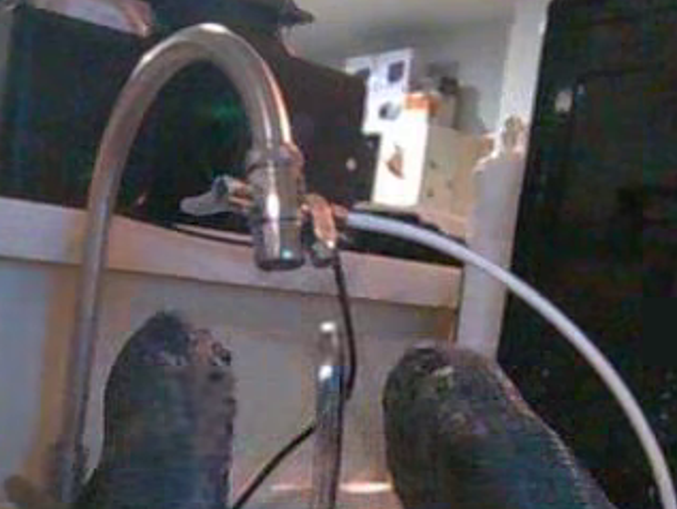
1. How far does the surface at (520, 191) lie from the point of view of this shot? No need to be exact.
Looks like 66 centimetres.
2. How far does the surface at (176, 482) lie from the point of view of this shot? No need to be exact.
Looks like 7 centimetres.
3. How far does the surface at (502, 492) lie from the point of view of this shot? No need to be exact.
Looks like 7 centimetres.
